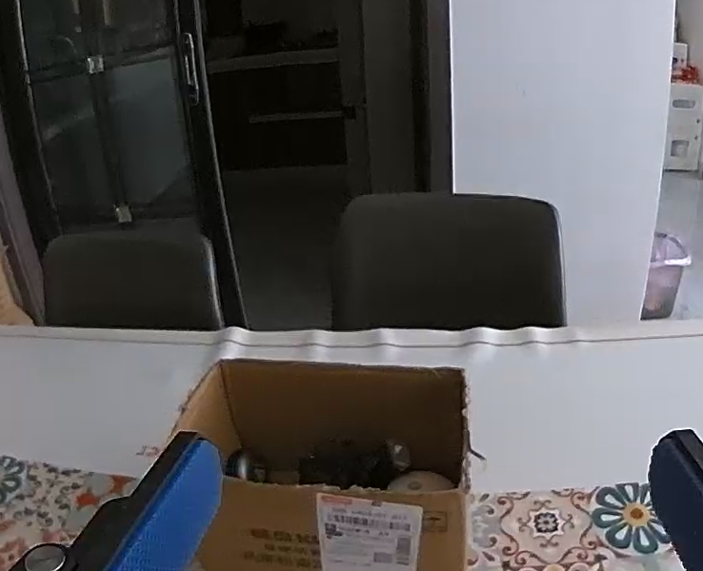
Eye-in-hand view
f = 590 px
Operator: distance from camera to the surface at (431, 48) in cm?
Robot: about 139 centimeters
Operator: distance from camera to the surface at (121, 163) in cm?
Robot: about 182 centimeters
Operator: distance from camera to the surface at (636, 247) in cm?
Robot: about 160 centimeters
Operator: distance from camera to the surface at (159, 483) in cm?
Robot: about 10 centimeters
Operator: distance from camera to the surface at (227, 179) in cm?
Robot: about 375 centimeters
Operator: distance from camera to the surface at (661, 267) in cm?
Robot: about 186 centimeters
Operator: Estimate depth: the surface at (278, 525). Answer in cm.
Robot: about 42 centimeters
Operator: Give an estimate of the distance between the surface at (121, 163) and the surface at (227, 179). Answer in cm.
Robot: about 195 centimeters
